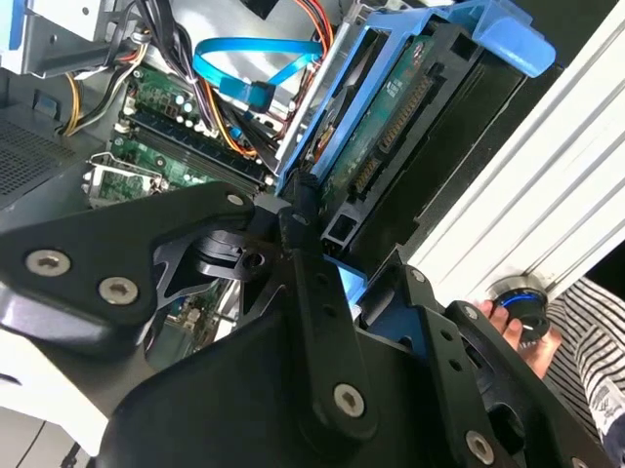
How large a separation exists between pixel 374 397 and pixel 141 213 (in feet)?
0.204

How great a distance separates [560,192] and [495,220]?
0.069 m

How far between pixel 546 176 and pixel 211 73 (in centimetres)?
35.9

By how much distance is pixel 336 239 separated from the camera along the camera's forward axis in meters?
0.126

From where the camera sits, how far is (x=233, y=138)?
336 millimetres

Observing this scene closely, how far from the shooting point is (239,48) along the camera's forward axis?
0.763 ft

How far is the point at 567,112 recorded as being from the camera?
0.362 m

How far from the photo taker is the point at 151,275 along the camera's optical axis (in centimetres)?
7.3

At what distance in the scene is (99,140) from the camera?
1.284ft

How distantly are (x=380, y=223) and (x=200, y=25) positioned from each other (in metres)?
0.310

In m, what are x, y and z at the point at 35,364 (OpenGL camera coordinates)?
(-0.044, -0.021, -0.062)

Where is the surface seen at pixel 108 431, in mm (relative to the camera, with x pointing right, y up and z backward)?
(-28, -27, -52)

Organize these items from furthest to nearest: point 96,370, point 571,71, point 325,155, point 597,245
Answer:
point 597,245 → point 571,71 → point 325,155 → point 96,370

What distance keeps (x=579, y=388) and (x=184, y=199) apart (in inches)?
31.11

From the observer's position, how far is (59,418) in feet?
0.211

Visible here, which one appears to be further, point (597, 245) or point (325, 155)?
point (597, 245)

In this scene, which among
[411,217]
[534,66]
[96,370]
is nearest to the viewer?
[96,370]

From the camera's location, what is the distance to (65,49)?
0.243 meters

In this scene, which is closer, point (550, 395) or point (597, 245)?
point (550, 395)

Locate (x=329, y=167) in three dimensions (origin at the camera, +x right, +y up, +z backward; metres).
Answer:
(0.007, 0.024, -0.144)

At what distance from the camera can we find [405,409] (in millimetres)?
75

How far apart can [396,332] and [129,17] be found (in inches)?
12.06

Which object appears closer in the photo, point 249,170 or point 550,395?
point 550,395
